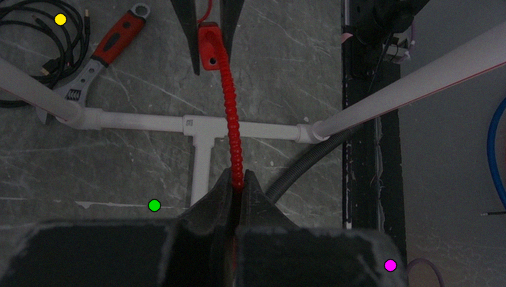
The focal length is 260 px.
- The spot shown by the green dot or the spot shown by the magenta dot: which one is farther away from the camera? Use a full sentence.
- Of the spot shown by the green dot and the spot shown by the magenta dot, the more remote from the camera is the spot shown by the green dot.
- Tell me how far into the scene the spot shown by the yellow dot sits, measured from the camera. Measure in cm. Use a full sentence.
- The range from the camera to the spot shown by the yellow dot is 42 cm.
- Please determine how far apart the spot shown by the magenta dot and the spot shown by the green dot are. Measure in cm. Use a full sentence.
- The spot shown by the green dot lies at a distance from the spot shown by the magenta dot of about 41 cm.
